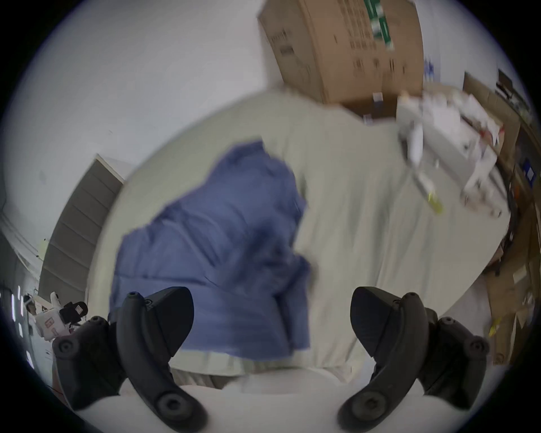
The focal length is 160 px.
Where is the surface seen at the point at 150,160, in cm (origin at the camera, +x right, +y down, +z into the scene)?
(-75.1, -35.0, 78.0)

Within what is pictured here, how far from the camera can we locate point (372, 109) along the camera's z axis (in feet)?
1.244

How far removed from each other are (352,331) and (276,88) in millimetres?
1049

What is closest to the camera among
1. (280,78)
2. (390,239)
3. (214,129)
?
(390,239)

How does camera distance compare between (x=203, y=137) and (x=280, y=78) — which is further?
(x=280, y=78)

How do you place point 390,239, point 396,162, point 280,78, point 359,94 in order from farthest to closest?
point 280,78 > point 359,94 > point 396,162 > point 390,239

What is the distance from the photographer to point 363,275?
187 millimetres

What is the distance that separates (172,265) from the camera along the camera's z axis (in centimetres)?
28.5

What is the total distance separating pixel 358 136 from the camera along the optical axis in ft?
1.069

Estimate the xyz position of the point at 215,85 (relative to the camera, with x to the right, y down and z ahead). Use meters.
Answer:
(-0.336, -0.800, 0.725)

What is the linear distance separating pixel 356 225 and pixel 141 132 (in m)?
1.347

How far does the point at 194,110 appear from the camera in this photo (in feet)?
2.675

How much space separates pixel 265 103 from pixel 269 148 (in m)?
0.397

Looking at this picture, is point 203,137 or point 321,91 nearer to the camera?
point 321,91

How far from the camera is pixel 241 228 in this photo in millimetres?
272

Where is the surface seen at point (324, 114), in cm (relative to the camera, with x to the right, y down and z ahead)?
(17.0, -32.3, 41.9)

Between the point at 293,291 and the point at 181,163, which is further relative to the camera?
the point at 181,163

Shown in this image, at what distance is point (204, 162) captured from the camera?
0.464 m

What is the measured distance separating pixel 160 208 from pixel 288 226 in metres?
0.402

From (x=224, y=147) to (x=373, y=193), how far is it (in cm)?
44.0

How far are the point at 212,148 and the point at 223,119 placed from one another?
0.264 metres

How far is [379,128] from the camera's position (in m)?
0.323

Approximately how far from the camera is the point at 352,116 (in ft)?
1.239
